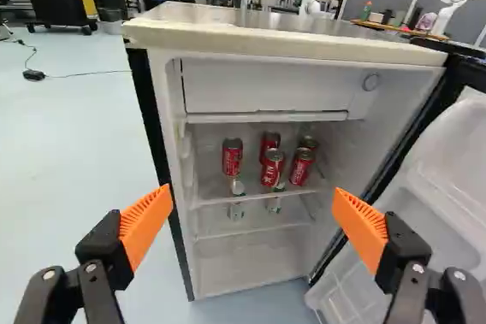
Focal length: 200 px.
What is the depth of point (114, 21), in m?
3.27
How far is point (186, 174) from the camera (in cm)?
41.4
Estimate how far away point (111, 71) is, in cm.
209.9
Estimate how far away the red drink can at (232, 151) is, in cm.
58.9
